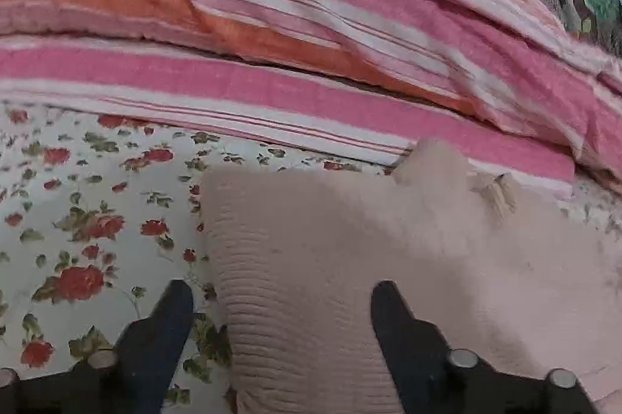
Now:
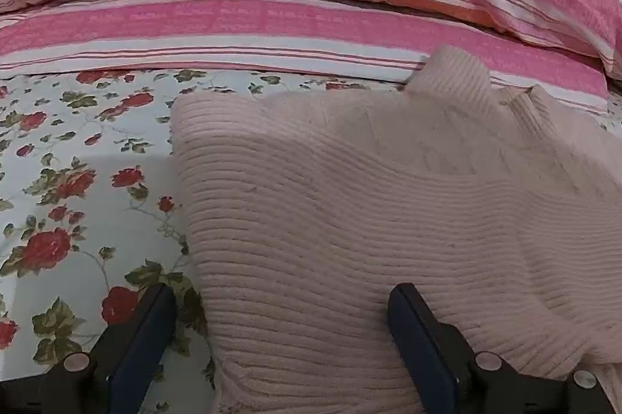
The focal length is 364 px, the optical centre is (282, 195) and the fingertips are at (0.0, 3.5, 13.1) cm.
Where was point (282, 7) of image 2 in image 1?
[289, 82]
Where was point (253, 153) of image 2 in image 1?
[270, 226]
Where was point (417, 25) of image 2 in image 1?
[407, 111]
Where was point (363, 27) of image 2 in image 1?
[360, 110]
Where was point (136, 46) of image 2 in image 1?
[154, 99]
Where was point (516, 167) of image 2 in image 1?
[480, 249]
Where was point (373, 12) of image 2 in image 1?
[369, 95]
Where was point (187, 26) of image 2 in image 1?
[202, 88]
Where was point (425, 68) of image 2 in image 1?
[410, 155]
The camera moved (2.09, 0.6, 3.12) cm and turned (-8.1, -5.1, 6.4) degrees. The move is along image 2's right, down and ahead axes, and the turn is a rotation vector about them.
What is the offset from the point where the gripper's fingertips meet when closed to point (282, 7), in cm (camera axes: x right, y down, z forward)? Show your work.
Match in image 1: (289, 82)
Lens distortion: large, but it has little effect on this depth
With the camera's turn undone = (289, 82) rotated by (8.1, 5.1, -6.4) degrees = (306, 20)
Parallax in x = 306 - 282 = 24 px
Pixels from centre = 306 - 282 = 24 px
Depth = (focal length × move right - pixels from centre × move ahead) / parallax = (364 × 2.09 - 24 × 3.12) / 24 = (760.76 - 74.88) / 24 = 685.88 / 24 = 28.6 cm
Right of the camera ≈ 0.0 cm
Down from the camera ≈ -16.3 cm
From the fingertips = (right, down, depth) - fingertips = (0.0, -16.3, 28.6) - (0.0, 3.5, 13.1) = (0.0, -19.8, 15.5) cm
Would the fingertips close on that exact spot? no
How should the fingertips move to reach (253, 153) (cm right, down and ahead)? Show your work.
Match in image 1: (270, 226)
Lens distortion: small
With the camera's turn undone = (270, 226) rotated by (8.1, 5.1, -6.4) degrees = (303, 174)
Parallax in x = 303 - 253 = 50 px
Pixels from centre = 303 - 282 = 21 px
Depth = (focal length × move right - pixels from centre × move ahead) / parallax = (364 × 2.09 - 21 × 3.12) / 50 = (760.76 - 65.52) / 50 = 695.24 / 50 = 13.9 cm
Right of the camera = (x - centre x) × depth / focal length = (253 - 282) × 13.9 / 364 = -1.1 cm
Down from the camera = (y - centre y) × depth / focal length = (153 - 195) × 13.9 / 364 = -1.6 cm
From the fingertips = (right, down, depth) - fingertips = (-1.1, -1.6, 13.9) - (0.0, 3.5, 13.1) = (-1.1, -5.1, 0.8) cm
Would the fingertips close on that exact spot? no
